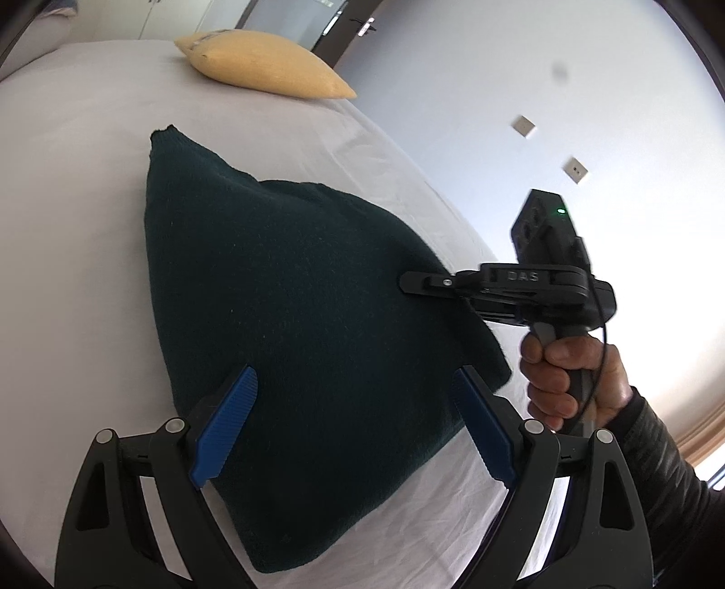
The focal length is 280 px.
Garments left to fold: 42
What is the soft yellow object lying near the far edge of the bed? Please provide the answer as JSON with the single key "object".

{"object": "pillow"}

Check whether the distance from the camera to the yellow pillow at pixel column 263, row 68 exceeds 97 cm. Answer yes or no.

No

Nearer to camera: the surface at column 223, row 336, or the surface at column 461, row 156?

The surface at column 223, row 336

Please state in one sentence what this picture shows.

The picture shows a dark green piece of fabric on a white bed, with a hand holding a black gripper device whose jaw is touching the cloth.

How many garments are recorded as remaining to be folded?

42 garments

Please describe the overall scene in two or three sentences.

The scene is an indoor room viewed through a wide-angle camera, with a dark piece of cloth spread on a bed covered by a white sheet. On the right, a hand grips a black handheld device that reaches towards the cloth, while two gripper fingers with blue pads extend from the bottom of the view. A yellow pillow lies further back on the bed, and a pale wall with small square fixtures rises on the right.

Depth to the surface at column 412, row 281, please.

Roughly 21.1 cm

